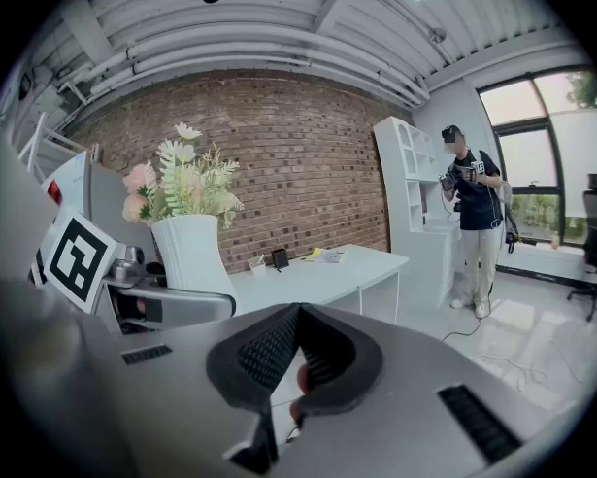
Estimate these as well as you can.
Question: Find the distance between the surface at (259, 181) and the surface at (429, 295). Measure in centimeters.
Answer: 185.0 cm

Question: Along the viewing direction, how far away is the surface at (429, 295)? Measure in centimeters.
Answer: 108.3 cm

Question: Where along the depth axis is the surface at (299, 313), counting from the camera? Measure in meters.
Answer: 0.101 m

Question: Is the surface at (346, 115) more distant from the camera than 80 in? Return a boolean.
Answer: false

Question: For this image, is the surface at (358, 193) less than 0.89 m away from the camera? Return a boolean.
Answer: false

